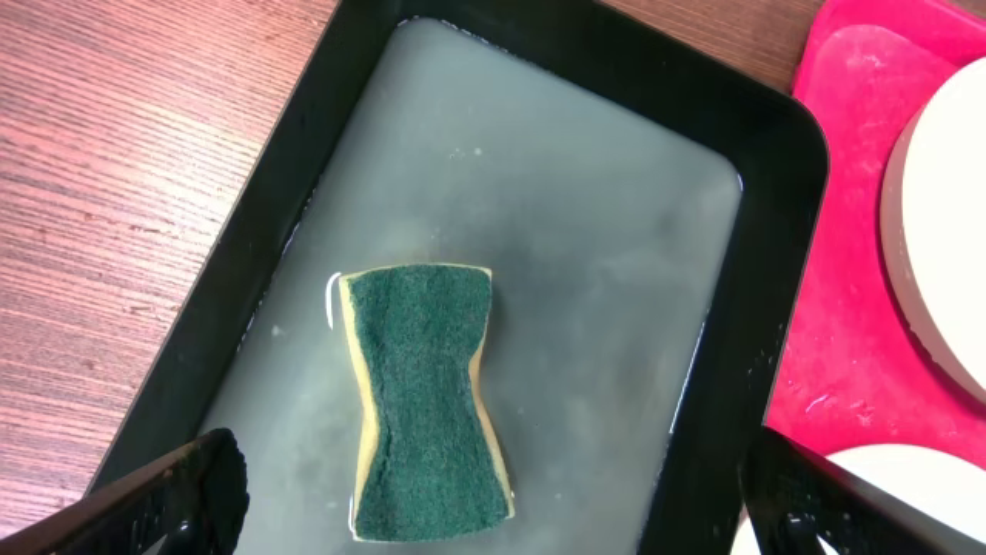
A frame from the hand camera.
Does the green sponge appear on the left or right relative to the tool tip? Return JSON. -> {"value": "left"}
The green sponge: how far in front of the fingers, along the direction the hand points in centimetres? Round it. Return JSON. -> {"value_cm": 4}
